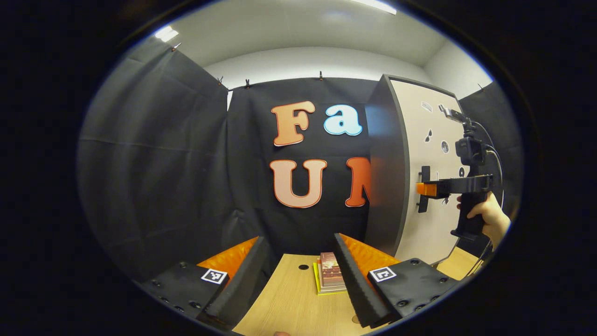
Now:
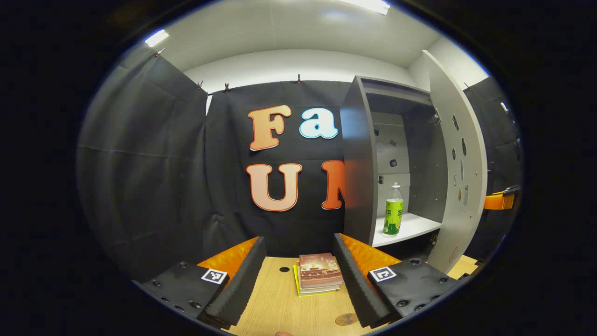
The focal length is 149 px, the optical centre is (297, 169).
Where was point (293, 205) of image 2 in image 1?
[317, 202]
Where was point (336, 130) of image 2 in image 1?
[360, 127]
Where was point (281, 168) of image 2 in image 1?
[305, 164]
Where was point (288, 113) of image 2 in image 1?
[312, 109]
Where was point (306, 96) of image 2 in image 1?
[330, 93]
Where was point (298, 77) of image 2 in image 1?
[320, 74]
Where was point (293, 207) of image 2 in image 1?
[317, 204]
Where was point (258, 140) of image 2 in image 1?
[282, 135]
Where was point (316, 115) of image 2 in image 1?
[340, 112]
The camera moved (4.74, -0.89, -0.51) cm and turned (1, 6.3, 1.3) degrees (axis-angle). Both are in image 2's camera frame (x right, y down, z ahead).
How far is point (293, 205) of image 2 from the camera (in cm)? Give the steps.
In image 1: (317, 202)
Lens distortion: small
With the camera's turn undone = (317, 202) rotated by (-1, -6.3, -1.3) degrees = (301, 204)
Shift in x = 301 - 293 = 8 px, too small to triangulate
Depth by eye ≈ 82.3 cm
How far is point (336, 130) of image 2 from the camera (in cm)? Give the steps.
In image 1: (360, 127)
Lens distortion: too large to triangulate
Depth by eye ≈ 85.3 cm
